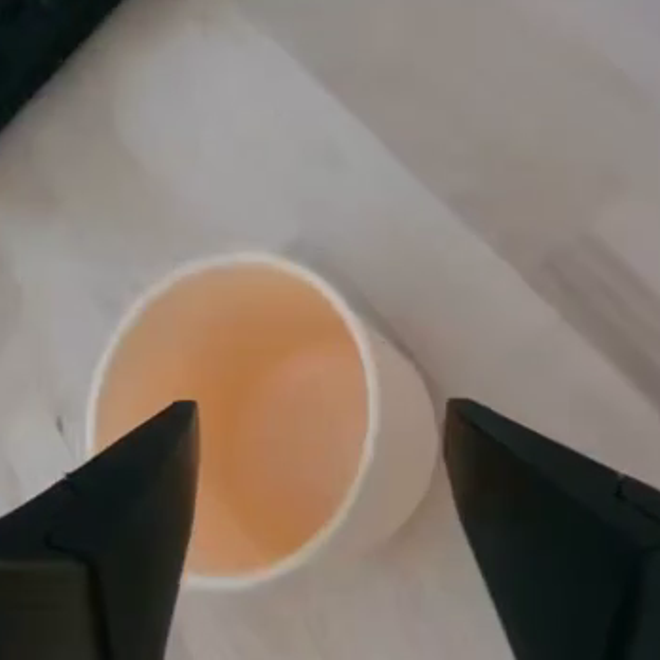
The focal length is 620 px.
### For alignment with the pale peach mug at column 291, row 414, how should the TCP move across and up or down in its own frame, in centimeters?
left 0.2, down 5.4

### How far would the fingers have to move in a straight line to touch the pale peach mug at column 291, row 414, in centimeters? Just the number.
11.9

